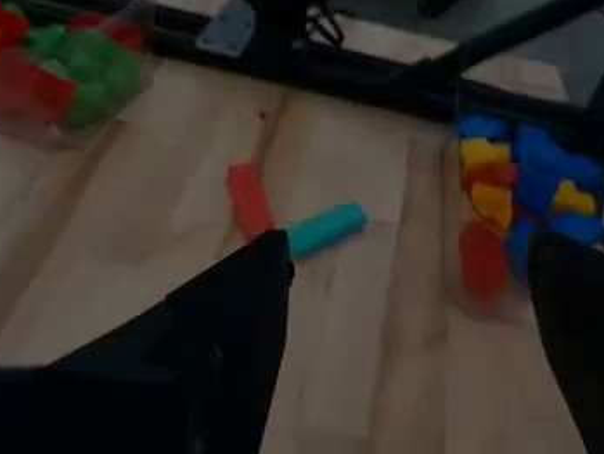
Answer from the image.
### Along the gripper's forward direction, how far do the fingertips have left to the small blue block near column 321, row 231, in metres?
0.312

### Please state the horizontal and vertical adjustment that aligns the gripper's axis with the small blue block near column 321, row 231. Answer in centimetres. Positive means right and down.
[-4.8, 15.4]

